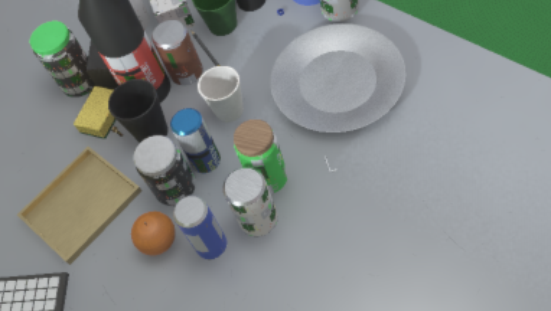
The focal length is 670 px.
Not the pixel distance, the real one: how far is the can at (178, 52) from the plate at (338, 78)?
0.295 metres
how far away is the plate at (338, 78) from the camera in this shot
1.219 metres
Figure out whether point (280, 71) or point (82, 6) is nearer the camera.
Point (82, 6)
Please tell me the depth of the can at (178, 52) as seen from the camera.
1.191 metres
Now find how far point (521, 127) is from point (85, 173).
0.763 metres
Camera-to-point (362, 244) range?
1.056 metres
